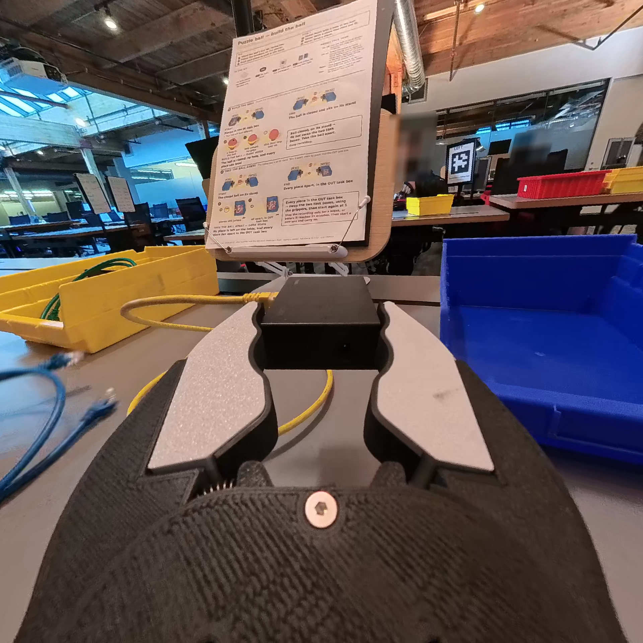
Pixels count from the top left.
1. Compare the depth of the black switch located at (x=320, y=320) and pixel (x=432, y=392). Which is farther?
The black switch located at (x=320, y=320).
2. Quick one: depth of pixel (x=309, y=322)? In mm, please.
115 mm from the camera.
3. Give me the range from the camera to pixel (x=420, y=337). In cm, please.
About 10.2 cm from the camera.
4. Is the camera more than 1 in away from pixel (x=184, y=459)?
Yes
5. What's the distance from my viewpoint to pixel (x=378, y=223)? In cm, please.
Looks like 40.0 cm.
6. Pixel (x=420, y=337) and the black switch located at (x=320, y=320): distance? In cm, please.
Around 4.1 cm.
